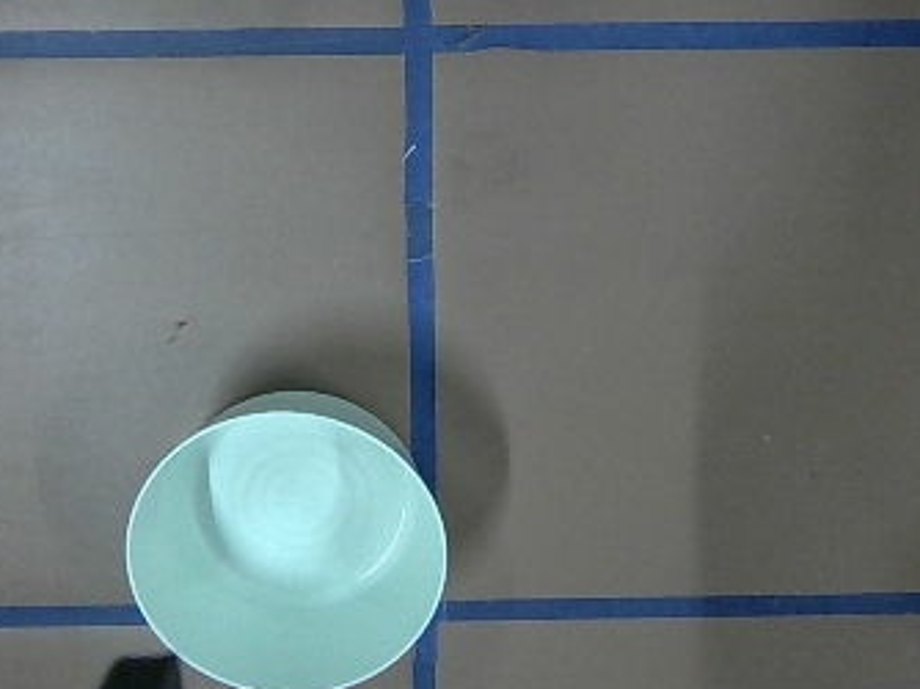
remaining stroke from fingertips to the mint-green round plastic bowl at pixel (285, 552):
350 millimetres
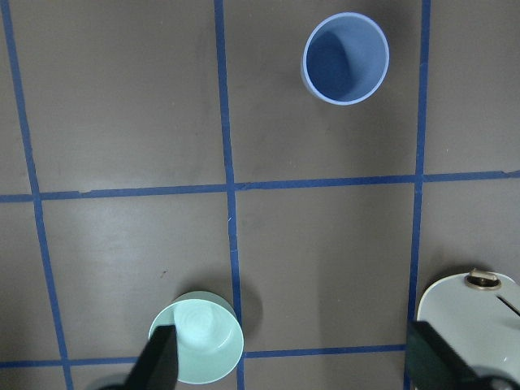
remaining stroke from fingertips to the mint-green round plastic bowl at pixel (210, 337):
340 millimetres
